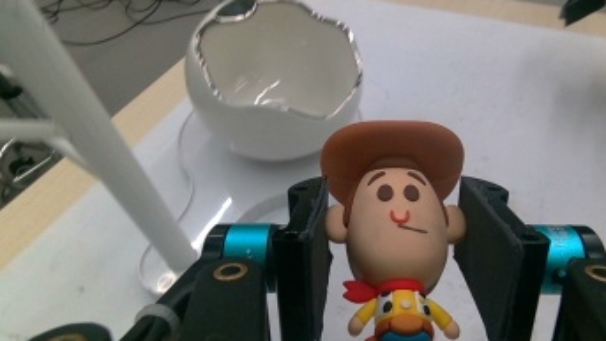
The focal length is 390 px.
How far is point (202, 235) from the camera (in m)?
0.27
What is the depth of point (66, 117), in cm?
15.9
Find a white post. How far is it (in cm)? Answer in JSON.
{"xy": [20, 34], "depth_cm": 13.7}
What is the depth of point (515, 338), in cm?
8.5
